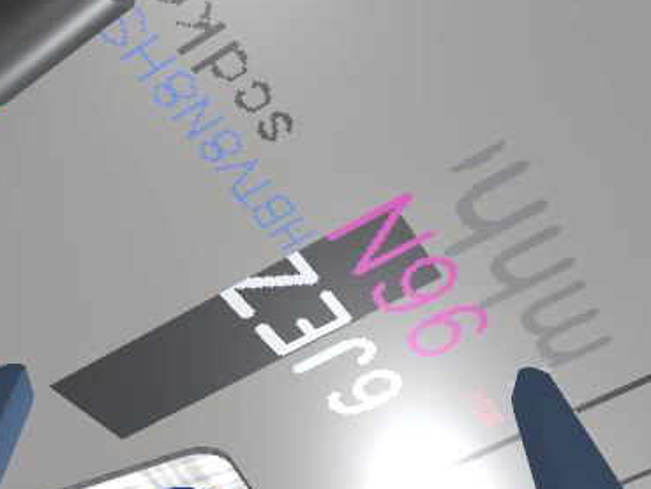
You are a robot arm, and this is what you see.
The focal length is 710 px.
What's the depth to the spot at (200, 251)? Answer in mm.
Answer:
Maybe 135 millimeters.
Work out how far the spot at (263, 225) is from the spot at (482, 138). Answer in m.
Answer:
Around 0.043 meters.
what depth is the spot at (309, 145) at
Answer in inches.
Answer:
I'd say 4.9 inches.
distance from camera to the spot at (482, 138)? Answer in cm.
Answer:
About 12.8 centimeters from the camera.
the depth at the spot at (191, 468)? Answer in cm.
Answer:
17.3 centimeters, roughly.
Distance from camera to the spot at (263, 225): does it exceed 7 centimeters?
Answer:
yes
